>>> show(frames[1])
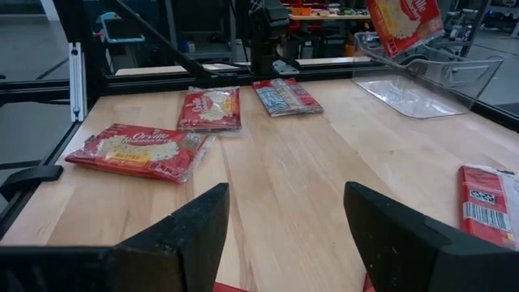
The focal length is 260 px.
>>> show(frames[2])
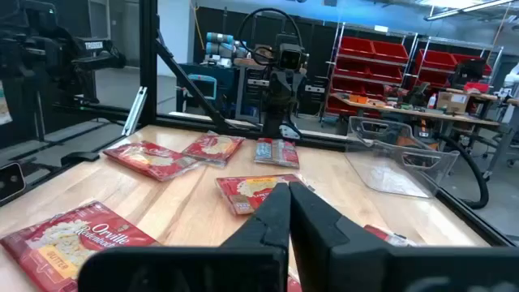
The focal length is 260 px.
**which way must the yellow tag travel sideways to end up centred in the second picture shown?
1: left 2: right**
2

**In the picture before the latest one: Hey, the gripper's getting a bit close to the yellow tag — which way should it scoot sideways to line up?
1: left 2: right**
1

